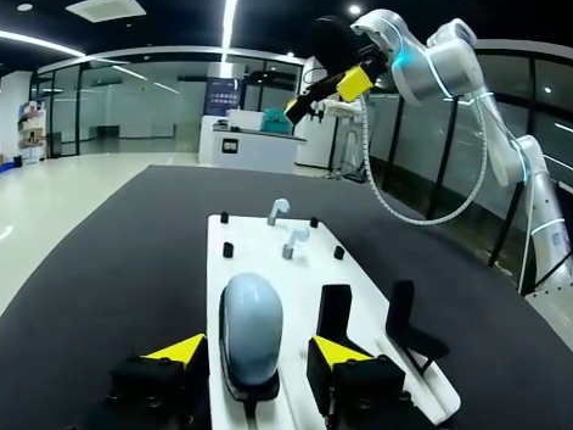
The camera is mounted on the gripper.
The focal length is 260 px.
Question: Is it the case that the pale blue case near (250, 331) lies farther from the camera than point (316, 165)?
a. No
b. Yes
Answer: a

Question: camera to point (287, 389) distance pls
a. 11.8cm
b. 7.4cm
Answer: a

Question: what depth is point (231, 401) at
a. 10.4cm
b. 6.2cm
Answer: a

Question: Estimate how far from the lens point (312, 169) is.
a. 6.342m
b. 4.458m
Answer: b

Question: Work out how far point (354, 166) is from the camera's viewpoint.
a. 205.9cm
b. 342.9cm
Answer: b

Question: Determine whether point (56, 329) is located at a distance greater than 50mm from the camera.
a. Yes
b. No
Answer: a

